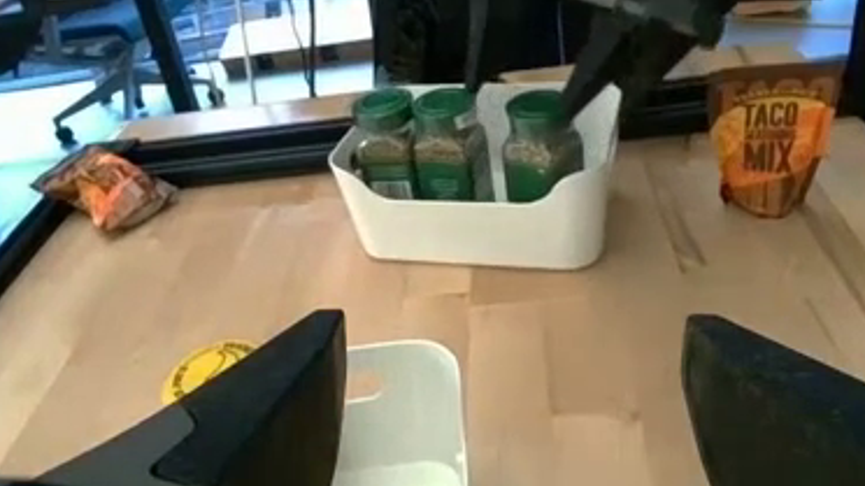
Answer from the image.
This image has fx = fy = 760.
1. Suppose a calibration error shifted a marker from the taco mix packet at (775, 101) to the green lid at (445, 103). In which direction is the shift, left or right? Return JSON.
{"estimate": "left"}
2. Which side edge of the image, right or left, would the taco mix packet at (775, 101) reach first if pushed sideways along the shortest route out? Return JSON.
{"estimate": "right"}
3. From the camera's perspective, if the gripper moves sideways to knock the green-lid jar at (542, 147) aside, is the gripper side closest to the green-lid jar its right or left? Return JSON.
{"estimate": "right"}
